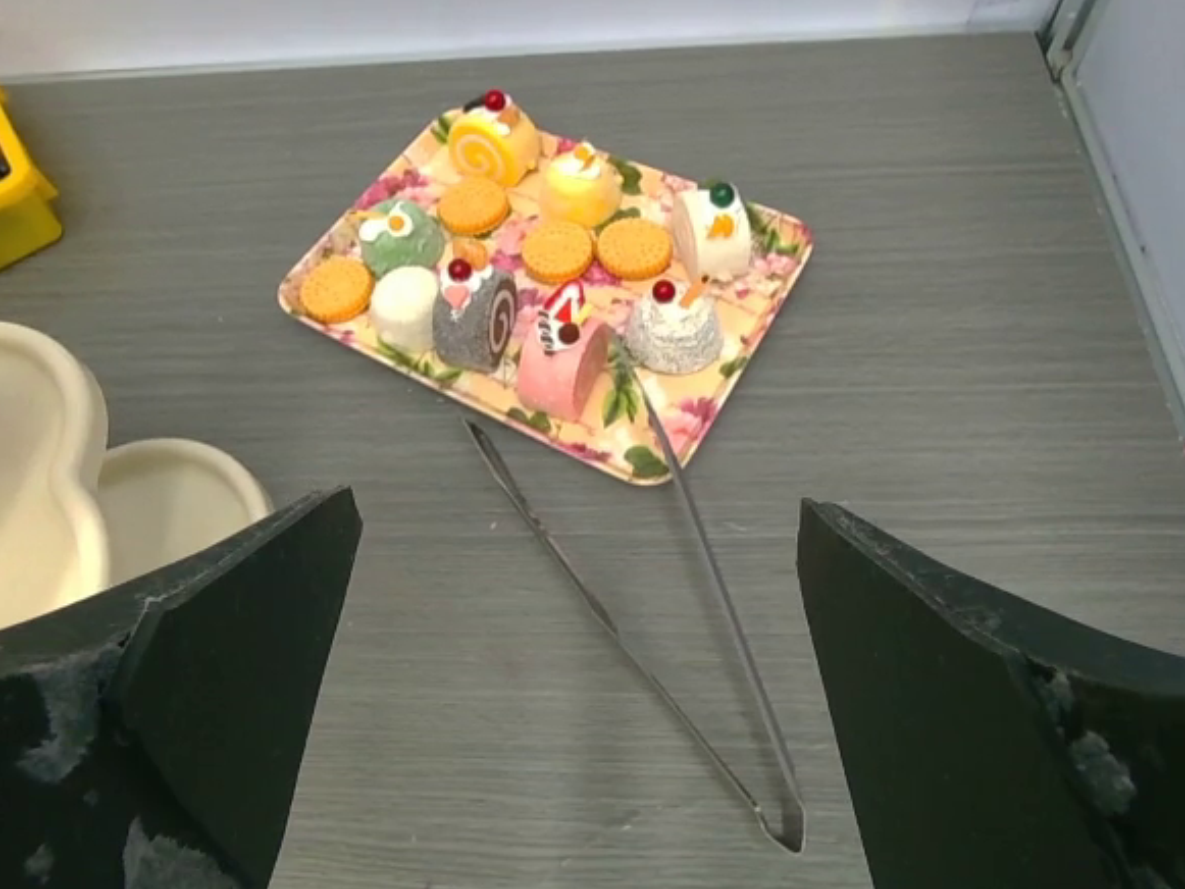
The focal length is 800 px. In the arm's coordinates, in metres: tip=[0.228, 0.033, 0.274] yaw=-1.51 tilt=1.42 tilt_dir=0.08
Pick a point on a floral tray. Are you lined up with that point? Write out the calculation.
Floral tray: pixel (612, 439)
Spot straight below the gripper: (647, 749)
Offset right in the picture ≈ -0.014 m
Offset up in the picture ≈ 0.165 m
Picture right, in the arm's axes = (cos(yaw), sin(yaw)) = (cos(-1.51), sin(-1.51)) = (0.061, -0.998)
Picture up, in the arm's axes = (-sin(yaw), cos(yaw)) = (0.998, 0.061)
Move = offset right · picture right + offset up · picture up = -0.014 · (0.061, -0.998) + 0.165 · (0.998, 0.061) = (0.164, 0.024) m
Target = tip + move = (0.228, 0.033) + (0.164, 0.024) = (0.392, 0.057) m
Length of the move = √(0.164² + 0.024²) = 0.166 m
Lined up (within 0.02 m)? 0.166 ≥ 0.02, so no
